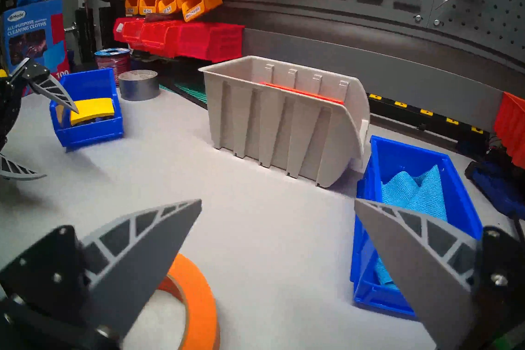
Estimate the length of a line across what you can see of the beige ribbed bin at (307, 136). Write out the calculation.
Physical size ≈ 17.5 cm
Opposite edges: (269, 166), (292, 64)
Size in pixels = √((292 − 269)² + (166 − 64)²) = 105 px
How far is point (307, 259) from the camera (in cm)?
22.4
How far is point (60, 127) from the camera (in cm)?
28.8
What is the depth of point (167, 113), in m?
0.448
